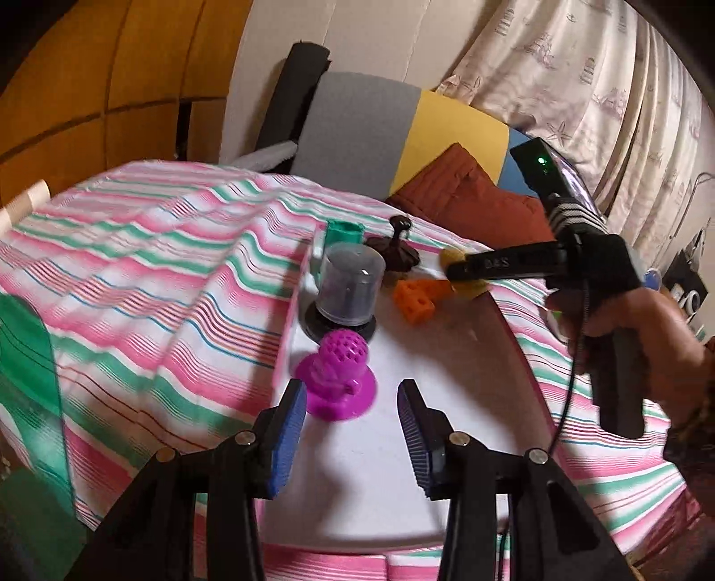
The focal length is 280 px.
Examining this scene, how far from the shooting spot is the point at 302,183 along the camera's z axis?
0.464 metres

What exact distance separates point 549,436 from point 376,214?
38.8 cm

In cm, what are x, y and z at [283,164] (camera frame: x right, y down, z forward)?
(-25.8, -56.0, 91.5)

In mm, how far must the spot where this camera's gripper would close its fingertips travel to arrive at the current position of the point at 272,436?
58

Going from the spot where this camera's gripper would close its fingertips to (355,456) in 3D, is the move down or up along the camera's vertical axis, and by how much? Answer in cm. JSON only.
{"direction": "down", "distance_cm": 4.8}

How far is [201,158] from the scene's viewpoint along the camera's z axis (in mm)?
986

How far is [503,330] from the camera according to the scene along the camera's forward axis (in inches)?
8.92

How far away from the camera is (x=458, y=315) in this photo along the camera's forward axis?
0.268 m

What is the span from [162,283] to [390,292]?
22.1 centimetres

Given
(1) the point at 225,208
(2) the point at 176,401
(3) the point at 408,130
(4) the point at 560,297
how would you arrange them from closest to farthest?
(2) the point at 176,401 < (4) the point at 560,297 < (1) the point at 225,208 < (3) the point at 408,130

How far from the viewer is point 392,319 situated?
0.241 meters

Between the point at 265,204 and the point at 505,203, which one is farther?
the point at 505,203

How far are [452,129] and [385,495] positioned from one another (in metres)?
1.068

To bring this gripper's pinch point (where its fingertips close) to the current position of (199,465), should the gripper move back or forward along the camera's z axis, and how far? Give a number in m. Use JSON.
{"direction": "back", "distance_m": 0.065}

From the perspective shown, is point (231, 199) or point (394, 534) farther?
point (231, 199)

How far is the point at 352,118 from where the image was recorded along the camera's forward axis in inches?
31.85

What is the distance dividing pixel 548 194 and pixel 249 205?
14.17 inches

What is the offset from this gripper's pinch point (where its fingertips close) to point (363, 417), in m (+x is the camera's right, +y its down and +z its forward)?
(0.008, 0.031, 0.033)

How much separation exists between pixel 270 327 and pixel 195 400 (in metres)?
0.083

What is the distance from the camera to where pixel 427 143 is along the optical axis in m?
0.822

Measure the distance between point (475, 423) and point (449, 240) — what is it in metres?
0.339

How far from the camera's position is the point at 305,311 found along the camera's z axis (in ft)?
0.728

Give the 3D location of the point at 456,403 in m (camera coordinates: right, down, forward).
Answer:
(0.078, 0.068, 0.185)

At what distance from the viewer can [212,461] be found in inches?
2.51

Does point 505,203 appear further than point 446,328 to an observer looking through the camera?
Yes

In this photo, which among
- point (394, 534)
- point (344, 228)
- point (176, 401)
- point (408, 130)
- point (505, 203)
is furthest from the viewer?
point (408, 130)

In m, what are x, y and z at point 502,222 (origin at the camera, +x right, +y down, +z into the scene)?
(0.348, -0.206, 0.543)
